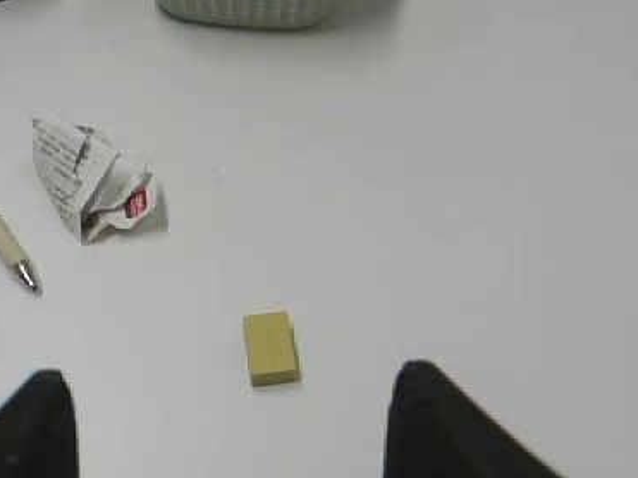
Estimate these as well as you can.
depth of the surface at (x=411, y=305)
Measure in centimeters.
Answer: The surface at (x=411, y=305) sits about 40.9 centimeters away.
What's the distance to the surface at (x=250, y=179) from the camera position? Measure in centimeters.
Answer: Around 45.5 centimeters.
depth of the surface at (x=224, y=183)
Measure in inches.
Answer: 17.8 inches from the camera.
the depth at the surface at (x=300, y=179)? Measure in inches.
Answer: Approximately 18.0 inches.
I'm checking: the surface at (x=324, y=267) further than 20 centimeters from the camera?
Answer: Yes
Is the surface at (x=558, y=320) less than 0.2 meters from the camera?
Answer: No
